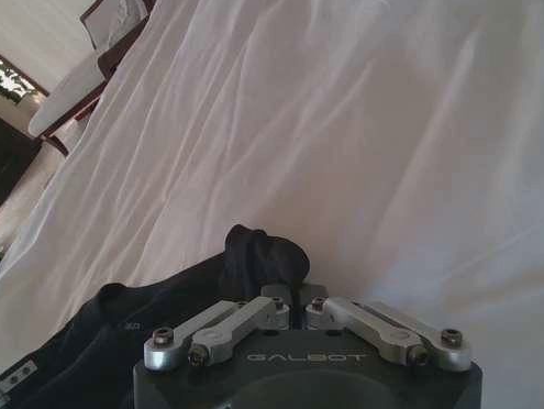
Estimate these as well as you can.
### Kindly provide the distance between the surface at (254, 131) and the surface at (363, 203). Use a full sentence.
A straight line from the surface at (254, 131) to the surface at (363, 203) would be 16.8 cm long.

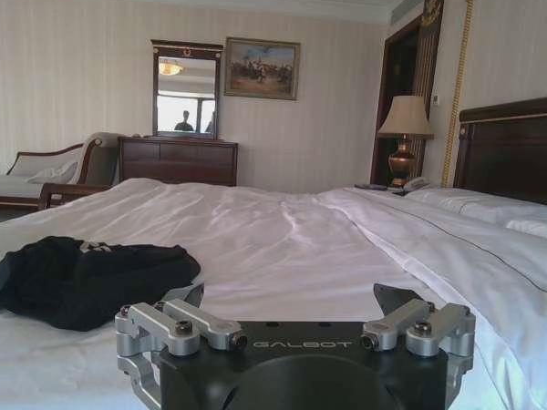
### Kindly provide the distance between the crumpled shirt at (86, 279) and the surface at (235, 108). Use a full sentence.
A straight line from the crumpled shirt at (86, 279) to the surface at (235, 108) would be 352.0 cm long.

